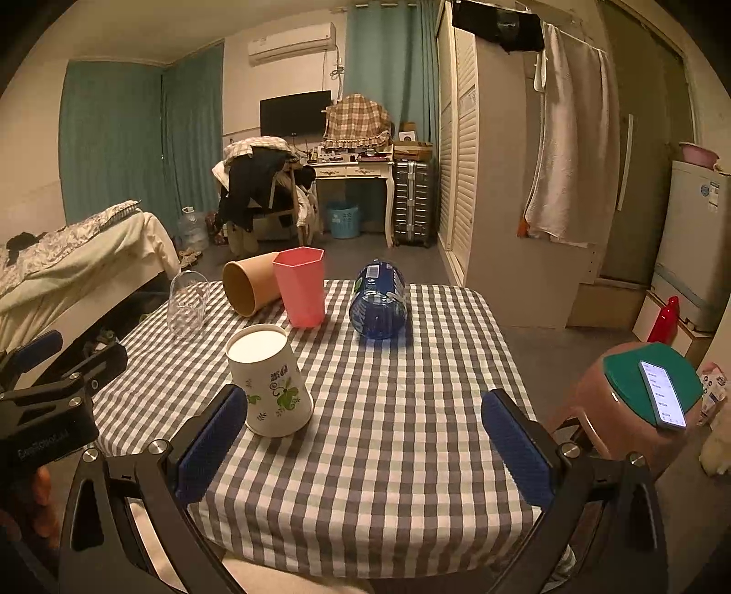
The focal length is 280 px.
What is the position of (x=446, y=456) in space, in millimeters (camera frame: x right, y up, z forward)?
(64, -121, 198)

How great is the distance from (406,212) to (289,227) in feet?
3.26

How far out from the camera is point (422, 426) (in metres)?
0.23

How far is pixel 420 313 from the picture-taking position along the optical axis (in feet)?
1.28

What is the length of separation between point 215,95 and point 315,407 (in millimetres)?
3509

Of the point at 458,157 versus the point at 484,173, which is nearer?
the point at 484,173

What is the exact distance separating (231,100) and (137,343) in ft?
10.19

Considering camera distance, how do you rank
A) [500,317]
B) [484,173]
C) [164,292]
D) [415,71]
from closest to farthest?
1. [484,173]
2. [500,317]
3. [164,292]
4. [415,71]

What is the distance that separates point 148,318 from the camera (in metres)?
0.39

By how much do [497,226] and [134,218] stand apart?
170.6 centimetres

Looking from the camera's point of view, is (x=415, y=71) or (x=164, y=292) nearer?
(x=164, y=292)

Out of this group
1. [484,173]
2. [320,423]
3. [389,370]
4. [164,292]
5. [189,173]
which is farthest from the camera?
[189,173]

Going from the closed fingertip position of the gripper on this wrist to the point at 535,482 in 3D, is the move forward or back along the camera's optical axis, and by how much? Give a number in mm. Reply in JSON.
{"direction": "back", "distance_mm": 70}

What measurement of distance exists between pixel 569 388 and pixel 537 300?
448mm

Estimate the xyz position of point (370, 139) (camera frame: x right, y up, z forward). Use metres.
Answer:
(0.038, 1.409, 2.075)

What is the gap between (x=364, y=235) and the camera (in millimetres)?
2544

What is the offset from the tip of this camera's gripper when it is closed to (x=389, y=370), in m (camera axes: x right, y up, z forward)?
(0.023, -0.032, 0.164)

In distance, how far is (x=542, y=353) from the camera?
1060 mm

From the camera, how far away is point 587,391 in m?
0.35

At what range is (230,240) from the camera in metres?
1.88

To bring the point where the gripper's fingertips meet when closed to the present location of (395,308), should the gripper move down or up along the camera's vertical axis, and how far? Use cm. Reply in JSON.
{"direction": "up", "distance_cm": 3.4}

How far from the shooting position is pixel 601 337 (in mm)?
1115

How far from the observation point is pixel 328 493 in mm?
172

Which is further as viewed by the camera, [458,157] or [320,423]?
[458,157]

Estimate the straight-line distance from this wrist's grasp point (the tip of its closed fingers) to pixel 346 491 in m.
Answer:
0.11

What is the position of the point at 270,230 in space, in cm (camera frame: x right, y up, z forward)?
(-84.0, 66.0, 230.6)

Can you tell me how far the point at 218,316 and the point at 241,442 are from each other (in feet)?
0.81
